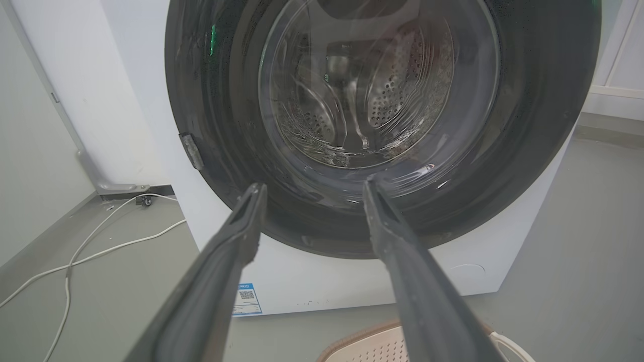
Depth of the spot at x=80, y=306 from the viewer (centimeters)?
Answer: 62.9 cm
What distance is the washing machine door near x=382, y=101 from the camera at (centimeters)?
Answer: 37.4 cm
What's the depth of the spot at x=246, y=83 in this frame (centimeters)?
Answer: 29.6 cm
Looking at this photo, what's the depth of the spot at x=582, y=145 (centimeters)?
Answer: 115.5 cm
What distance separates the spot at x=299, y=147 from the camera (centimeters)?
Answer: 37.4 cm
